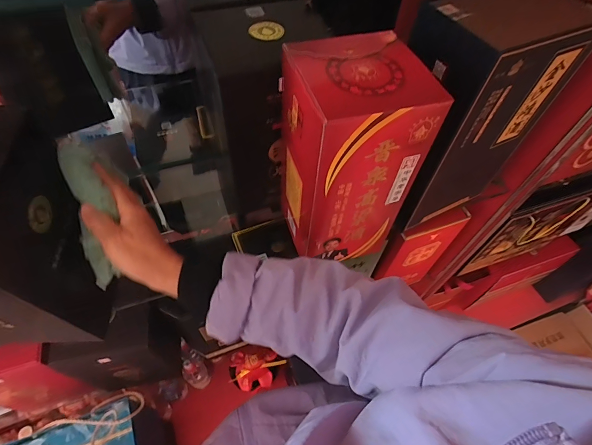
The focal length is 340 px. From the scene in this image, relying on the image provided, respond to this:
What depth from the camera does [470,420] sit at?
173mm

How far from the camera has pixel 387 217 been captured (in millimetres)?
460

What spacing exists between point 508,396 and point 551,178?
0.674m

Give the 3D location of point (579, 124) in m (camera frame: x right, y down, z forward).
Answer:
(0.426, -0.146, 0.517)

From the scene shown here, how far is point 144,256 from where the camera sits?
1.082 feet

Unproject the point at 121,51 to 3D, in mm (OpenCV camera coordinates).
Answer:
(-456, -447, 899)

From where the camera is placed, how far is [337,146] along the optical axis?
31.1 centimetres

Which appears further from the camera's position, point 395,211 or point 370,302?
point 395,211

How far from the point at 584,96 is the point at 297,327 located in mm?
508

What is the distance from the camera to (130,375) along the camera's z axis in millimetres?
672

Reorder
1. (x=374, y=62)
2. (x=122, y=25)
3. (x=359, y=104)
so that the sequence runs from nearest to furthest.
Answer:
1. (x=359, y=104)
2. (x=374, y=62)
3. (x=122, y=25)

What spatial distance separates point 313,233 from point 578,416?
305 mm

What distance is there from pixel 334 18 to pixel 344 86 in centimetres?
48.5

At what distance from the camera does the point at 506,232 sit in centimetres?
79.5

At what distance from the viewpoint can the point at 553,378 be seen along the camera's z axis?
175 mm

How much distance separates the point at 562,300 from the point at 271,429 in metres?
1.582

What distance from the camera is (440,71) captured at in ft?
1.229

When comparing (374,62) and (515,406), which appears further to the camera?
(374,62)

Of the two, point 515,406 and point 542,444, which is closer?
point 542,444

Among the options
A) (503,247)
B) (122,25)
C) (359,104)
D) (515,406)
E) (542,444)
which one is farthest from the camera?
(503,247)

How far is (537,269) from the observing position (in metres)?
1.164

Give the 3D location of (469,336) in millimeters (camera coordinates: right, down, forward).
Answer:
(126, 82, 249)

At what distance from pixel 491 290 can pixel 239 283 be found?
1.172m
